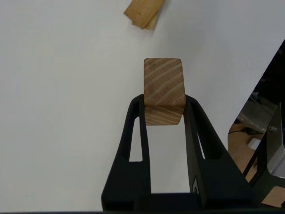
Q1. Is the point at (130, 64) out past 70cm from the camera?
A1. No.

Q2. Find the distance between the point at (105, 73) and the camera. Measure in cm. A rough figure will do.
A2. 30cm.

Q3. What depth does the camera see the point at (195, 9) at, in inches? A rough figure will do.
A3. 10in.

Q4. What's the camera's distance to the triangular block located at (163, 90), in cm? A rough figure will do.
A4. 12cm.

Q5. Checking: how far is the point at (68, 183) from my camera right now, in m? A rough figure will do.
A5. 0.40m.

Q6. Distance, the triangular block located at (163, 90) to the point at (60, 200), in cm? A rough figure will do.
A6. 41cm.

